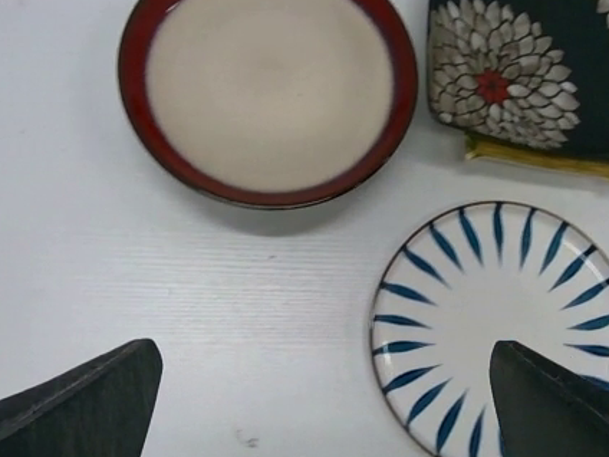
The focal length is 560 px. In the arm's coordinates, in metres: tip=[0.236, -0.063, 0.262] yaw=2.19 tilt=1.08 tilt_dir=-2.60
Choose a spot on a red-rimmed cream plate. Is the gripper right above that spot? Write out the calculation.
Red-rimmed cream plate: pixel (266, 69)
Spot straight below the gripper: (284, 378)
Error right in the picture: about -0.020 m
Error up in the picture: about 0.215 m
Picture right, in the arm's axes = (cos(yaw), sin(yaw)) = (cos(2.19), sin(2.19)) = (-0.580, 0.814)
Picture up, in the arm's axes = (-sin(yaw), cos(yaw)) = (-0.814, -0.580)
Move = error right * picture right + error up * picture up = -0.020 * (-0.580, 0.814) + 0.215 * (-0.814, -0.580) = (-0.163, -0.141) m
New position = tip + move = (0.236, -0.063) + (-0.163, -0.141) = (0.073, -0.204) m
Length of the move = sqrt((-0.163)^2 + (-0.141)^2) = 0.216 m
Lined up (within 0.02 m)? 0.216 >= 0.02, so no
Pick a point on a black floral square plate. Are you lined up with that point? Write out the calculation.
Black floral square plate: pixel (550, 45)
Spot straight below the gripper: (284, 378)
Error right in the picture: about 0.191 m
Error up in the picture: about 0.249 m
Picture right, in the arm's axes = (cos(yaw), sin(yaw)) = (cos(2.19), sin(2.19)) = (-0.580, 0.814)
Picture up, in the arm's axes = (-sin(yaw), cos(yaw)) = (-0.814, -0.580)
Move = error right * picture right + error up * picture up = 0.191 * (-0.580, 0.814) + 0.249 * (-0.814, -0.580) = (-0.313, 0.011) m
New position = tip + move = (0.236, -0.063) + (-0.313, 0.011) = (-0.077, -0.052) m
Length of the move = sqrt((-0.313)^2 + 0.011^2) = 0.313 m
Lined up (within 0.02 m)? 0.313 >= 0.02, so no
